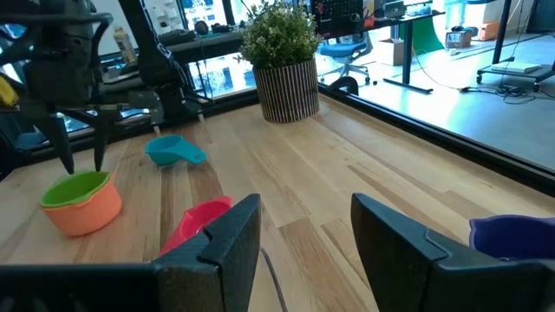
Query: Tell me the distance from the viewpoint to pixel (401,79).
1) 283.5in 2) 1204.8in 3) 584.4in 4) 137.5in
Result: 4
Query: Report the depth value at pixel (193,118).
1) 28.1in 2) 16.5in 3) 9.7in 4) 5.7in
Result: 1
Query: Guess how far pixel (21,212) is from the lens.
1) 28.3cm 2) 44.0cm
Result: 2
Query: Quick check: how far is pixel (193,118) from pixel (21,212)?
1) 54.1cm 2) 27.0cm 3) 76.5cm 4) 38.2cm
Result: 4
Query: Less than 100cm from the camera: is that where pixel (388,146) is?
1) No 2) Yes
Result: 2
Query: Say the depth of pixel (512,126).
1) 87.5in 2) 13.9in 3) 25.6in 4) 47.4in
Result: 1
